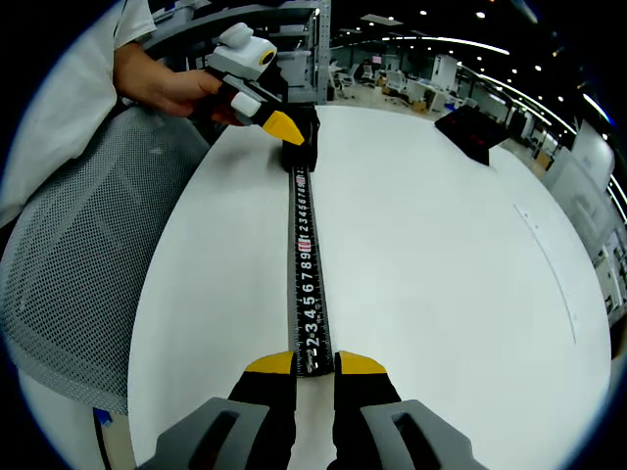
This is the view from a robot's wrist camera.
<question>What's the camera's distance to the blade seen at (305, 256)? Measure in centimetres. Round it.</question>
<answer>17</answer>
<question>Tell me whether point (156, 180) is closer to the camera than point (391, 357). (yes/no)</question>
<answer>no</answer>
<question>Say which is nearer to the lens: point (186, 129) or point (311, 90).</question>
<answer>point (186, 129)</answer>
